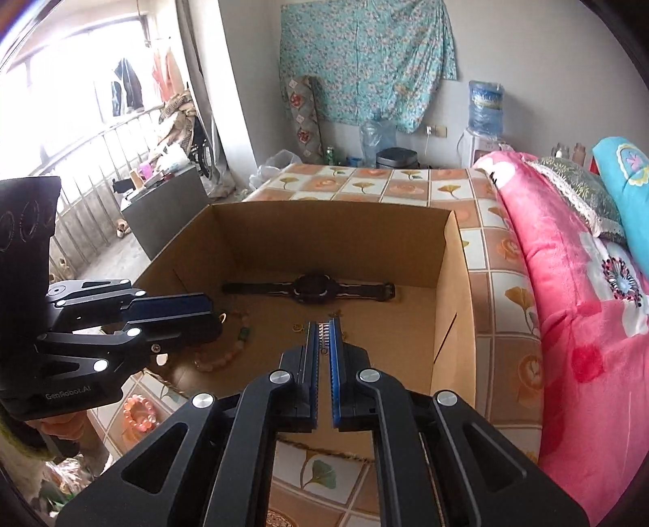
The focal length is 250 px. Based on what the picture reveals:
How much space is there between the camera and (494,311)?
0.753ft

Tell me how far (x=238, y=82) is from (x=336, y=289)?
5.378 feet

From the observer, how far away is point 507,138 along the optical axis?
1.247m

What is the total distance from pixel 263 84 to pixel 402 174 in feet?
5.048

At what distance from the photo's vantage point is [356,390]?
0.077 meters

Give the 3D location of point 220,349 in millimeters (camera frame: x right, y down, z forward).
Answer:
(-119, 96, 263)

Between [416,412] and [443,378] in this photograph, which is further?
[443,378]

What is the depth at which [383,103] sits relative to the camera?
150.9cm

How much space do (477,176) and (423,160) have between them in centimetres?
142.9

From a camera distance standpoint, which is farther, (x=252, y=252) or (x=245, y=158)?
(x=245, y=158)

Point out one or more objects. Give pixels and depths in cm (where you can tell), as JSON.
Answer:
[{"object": "floral cloth", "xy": [365, 61], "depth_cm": 130.9}, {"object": "pink floral quilt", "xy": [568, 283]}]

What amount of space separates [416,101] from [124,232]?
8.774ft

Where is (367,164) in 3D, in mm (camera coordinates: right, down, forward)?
(340, -768, 1721)

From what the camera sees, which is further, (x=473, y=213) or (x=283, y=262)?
(x=473, y=213)

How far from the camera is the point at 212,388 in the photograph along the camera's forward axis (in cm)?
22.7

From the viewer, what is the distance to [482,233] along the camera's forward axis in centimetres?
32.8

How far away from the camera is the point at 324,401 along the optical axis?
206mm

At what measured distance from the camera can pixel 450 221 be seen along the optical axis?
0.209 metres
